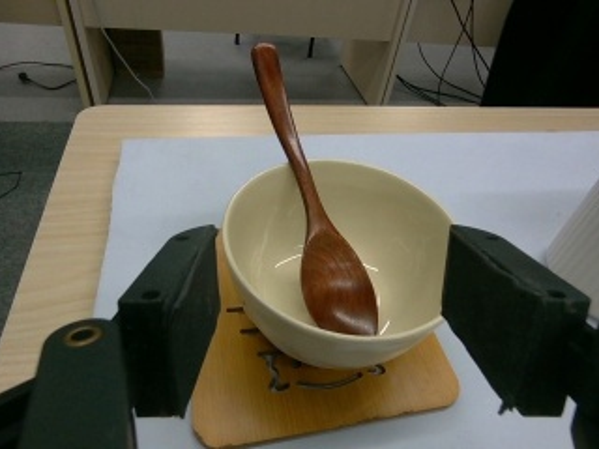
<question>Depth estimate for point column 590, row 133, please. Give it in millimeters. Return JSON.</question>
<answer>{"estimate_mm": 470}</answer>
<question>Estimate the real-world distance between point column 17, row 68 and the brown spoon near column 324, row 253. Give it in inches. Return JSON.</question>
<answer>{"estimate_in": 83.6}</answer>
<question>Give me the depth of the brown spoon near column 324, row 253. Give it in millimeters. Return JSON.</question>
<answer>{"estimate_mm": 219}</answer>
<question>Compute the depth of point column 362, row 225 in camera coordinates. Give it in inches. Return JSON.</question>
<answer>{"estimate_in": 10.1}</answer>
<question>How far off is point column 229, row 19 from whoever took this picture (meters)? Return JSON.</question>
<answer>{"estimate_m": 1.457}</answer>
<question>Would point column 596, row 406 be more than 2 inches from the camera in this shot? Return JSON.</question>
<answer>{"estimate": true}</answer>
